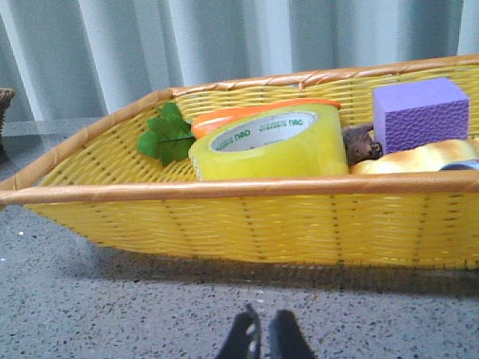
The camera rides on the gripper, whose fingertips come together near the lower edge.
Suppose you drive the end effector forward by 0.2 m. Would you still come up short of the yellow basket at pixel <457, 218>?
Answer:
no
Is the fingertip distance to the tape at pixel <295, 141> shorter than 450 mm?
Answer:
yes
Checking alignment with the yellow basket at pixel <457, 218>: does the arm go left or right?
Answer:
Right!
